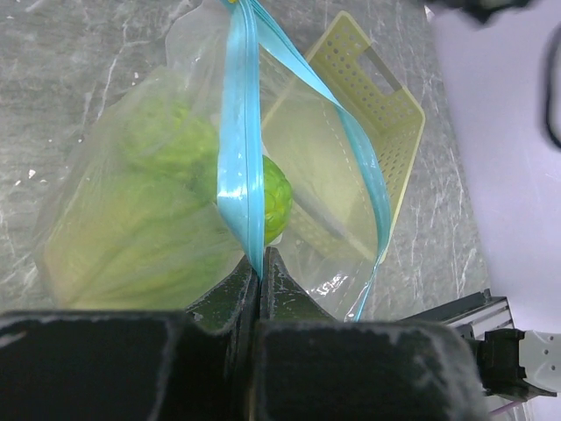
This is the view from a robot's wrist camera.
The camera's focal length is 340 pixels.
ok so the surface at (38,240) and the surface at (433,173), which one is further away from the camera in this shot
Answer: the surface at (433,173)
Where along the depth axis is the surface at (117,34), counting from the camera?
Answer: 35.4 centimetres
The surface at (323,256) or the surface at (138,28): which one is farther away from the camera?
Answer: the surface at (323,256)
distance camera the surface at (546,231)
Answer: 69.1 centimetres
